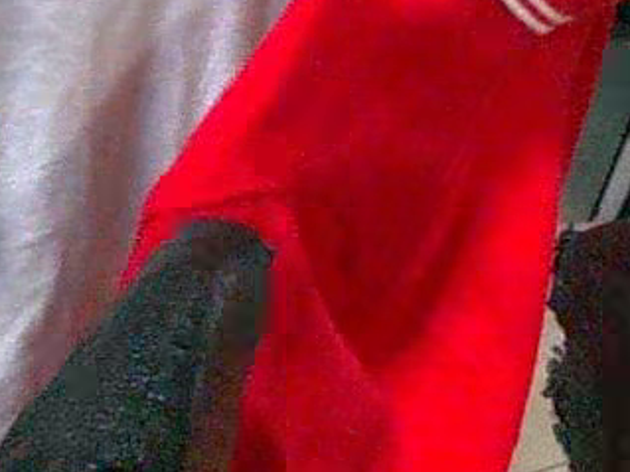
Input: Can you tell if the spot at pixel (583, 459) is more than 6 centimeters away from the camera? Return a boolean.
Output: True
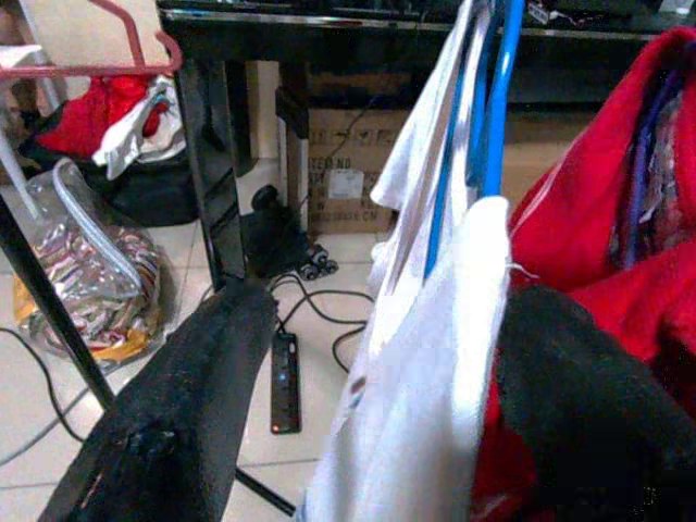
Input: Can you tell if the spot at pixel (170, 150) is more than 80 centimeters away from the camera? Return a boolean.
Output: True
